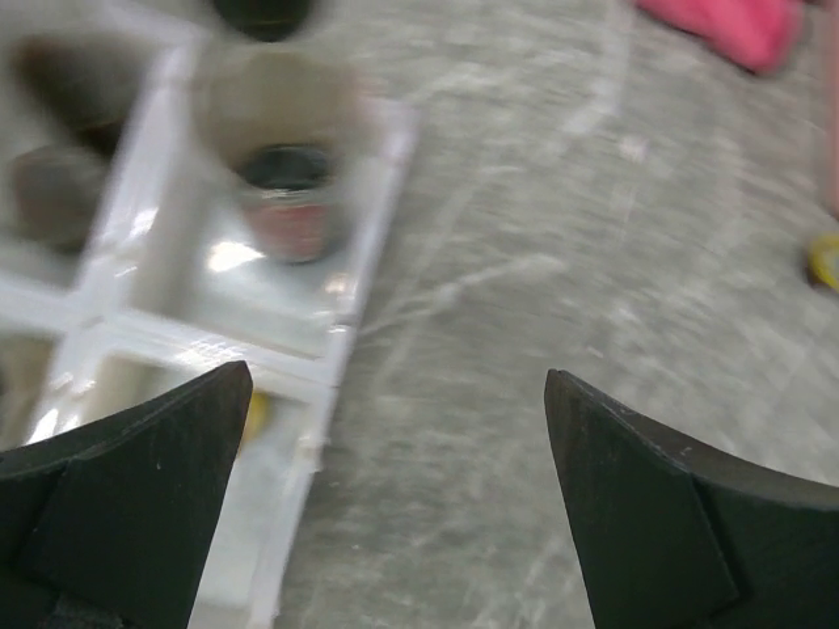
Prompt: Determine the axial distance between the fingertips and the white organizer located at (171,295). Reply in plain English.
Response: Something like 12.7 cm.

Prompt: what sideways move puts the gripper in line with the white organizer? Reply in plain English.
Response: 14.8 cm to the left.

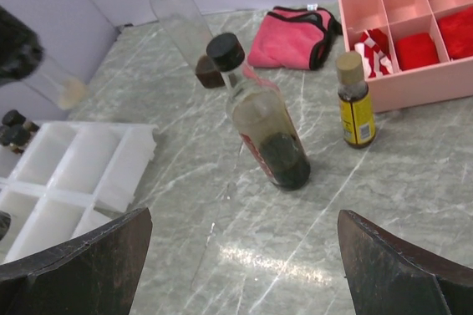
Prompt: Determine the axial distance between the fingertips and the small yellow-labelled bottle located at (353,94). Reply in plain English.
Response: Something like 24.7 cm.

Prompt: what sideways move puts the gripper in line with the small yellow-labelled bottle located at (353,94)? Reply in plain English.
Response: 12.3 cm to the right.

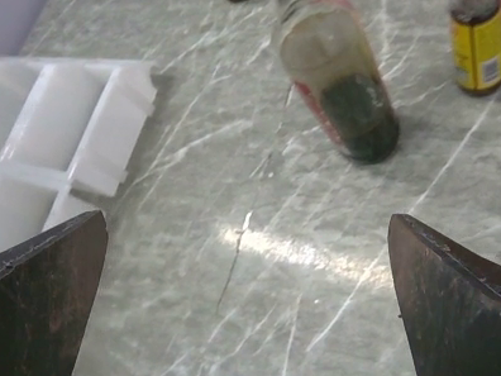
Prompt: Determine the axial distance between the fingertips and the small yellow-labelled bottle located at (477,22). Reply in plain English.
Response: Something like 23.9 cm.

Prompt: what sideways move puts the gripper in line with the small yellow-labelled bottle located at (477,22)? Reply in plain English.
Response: 16.5 cm to the right.

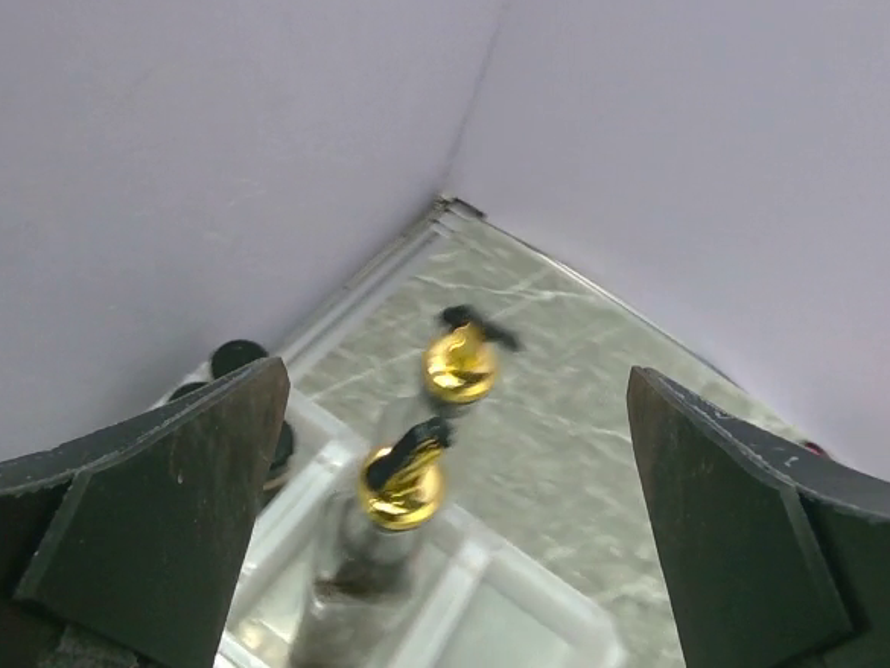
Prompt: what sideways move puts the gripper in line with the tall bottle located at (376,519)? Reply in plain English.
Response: 3.5 cm to the left.

